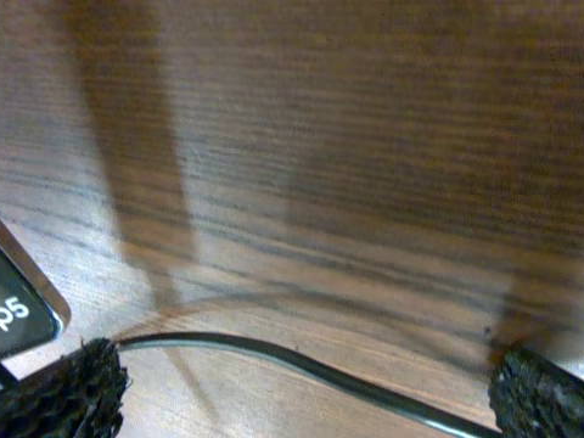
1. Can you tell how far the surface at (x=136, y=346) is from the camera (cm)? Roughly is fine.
~16 centimetres
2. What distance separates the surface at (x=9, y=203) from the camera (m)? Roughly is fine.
~0.17 metres
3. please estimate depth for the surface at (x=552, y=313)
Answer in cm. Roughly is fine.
~9 centimetres
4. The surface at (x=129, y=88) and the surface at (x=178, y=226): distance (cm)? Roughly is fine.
~4 centimetres
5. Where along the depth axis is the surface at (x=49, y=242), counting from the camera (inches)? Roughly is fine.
~6 inches
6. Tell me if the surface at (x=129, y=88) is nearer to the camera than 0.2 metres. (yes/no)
yes
